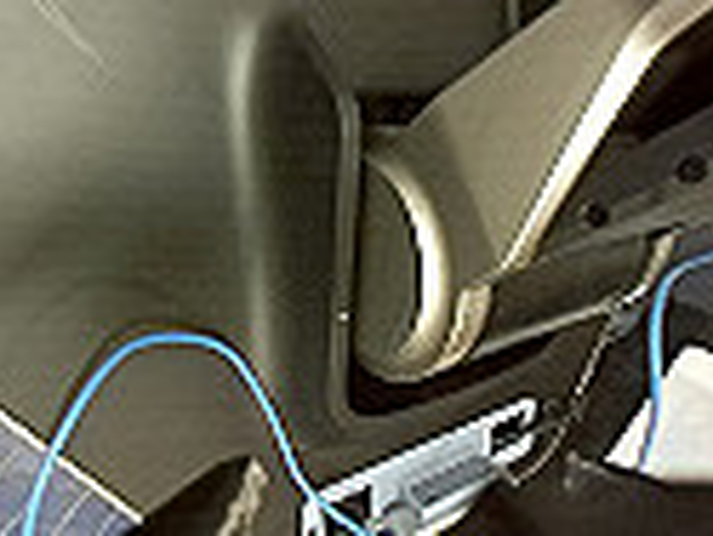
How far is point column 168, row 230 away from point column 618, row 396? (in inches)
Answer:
Roughly 36.9in
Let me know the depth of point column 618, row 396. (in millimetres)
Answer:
Roughly 940mm
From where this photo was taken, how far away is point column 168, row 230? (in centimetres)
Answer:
Roughly 22.6cm
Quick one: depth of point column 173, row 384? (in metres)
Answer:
Roughly 0.242m
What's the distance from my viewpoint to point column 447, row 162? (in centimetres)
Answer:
Roughly 20.8cm
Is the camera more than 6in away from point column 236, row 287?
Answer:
Yep
